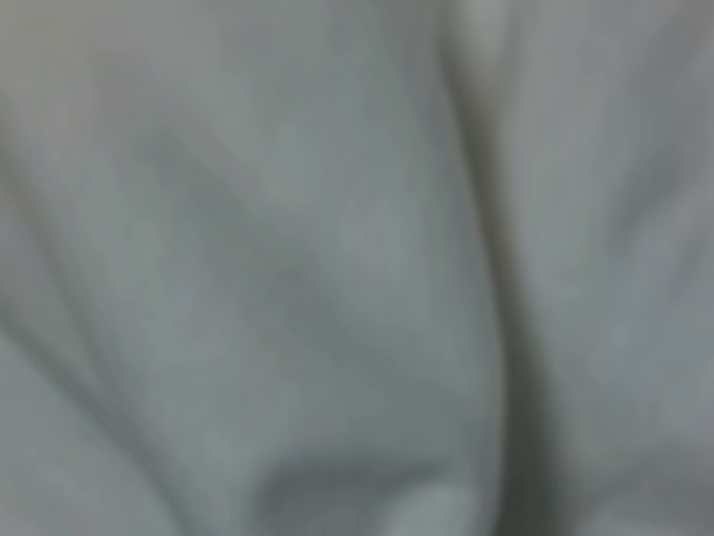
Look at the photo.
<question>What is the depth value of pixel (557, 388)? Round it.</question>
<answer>0.10 metres</answer>
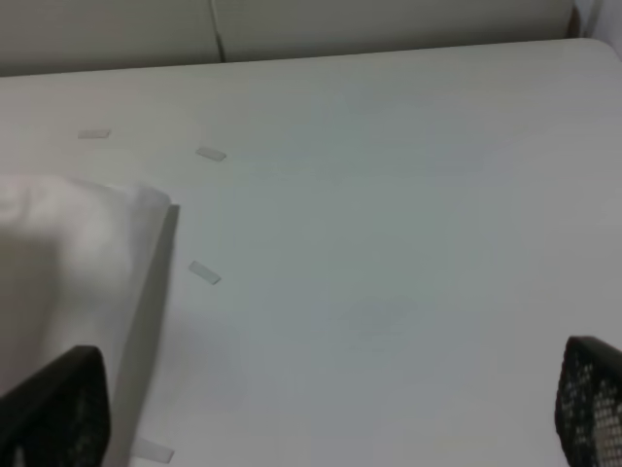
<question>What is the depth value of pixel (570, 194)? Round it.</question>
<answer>0.47 metres</answer>
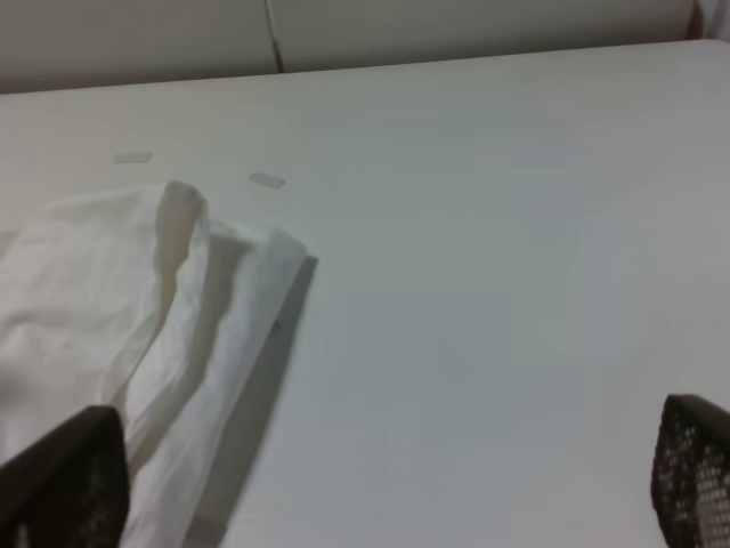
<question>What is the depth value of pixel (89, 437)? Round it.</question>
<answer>0.10 metres</answer>
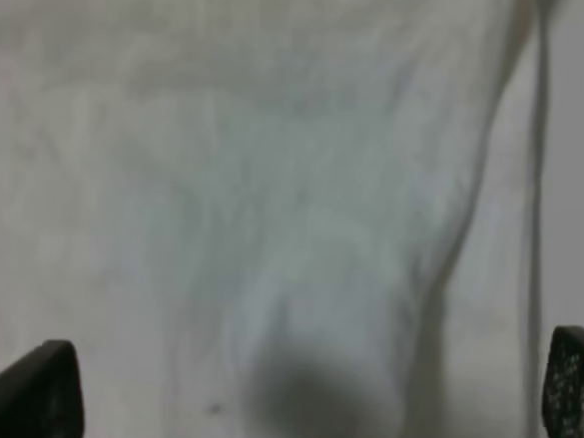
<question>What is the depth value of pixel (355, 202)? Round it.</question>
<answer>0.15 metres</answer>
